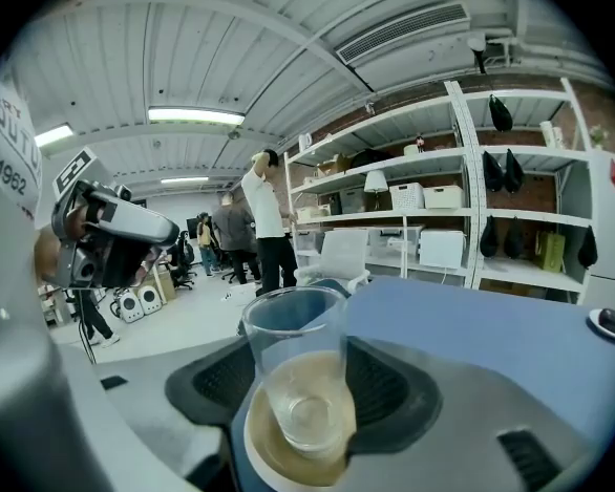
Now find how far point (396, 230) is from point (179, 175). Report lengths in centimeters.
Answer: I'd say 470.5 cm.
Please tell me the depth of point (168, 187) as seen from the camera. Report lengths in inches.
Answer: The depth is 149.3 in.
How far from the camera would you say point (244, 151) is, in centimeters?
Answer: Roughly 329.5 cm from the viewpoint.
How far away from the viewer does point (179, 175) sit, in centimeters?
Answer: Approximately 319.4 cm.
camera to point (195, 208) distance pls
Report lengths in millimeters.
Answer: Somewhere near 4701 mm.
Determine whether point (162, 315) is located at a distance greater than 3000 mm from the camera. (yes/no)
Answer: no
